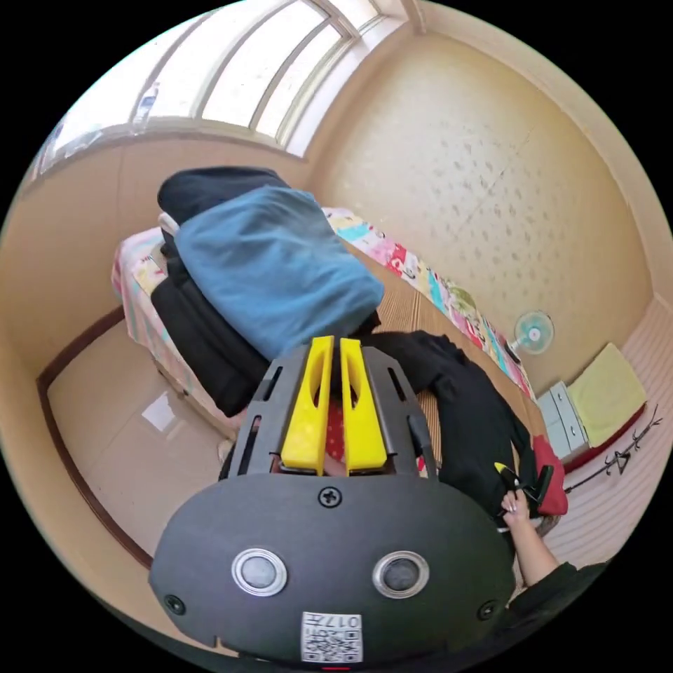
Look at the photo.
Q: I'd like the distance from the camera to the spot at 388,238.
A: 179 cm.
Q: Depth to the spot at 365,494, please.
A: 5 cm.
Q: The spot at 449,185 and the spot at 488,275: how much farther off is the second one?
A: 28 cm.
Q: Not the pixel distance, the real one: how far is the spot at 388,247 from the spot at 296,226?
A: 146 cm.
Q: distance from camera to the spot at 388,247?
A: 157 cm.
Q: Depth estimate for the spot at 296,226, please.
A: 33 cm.
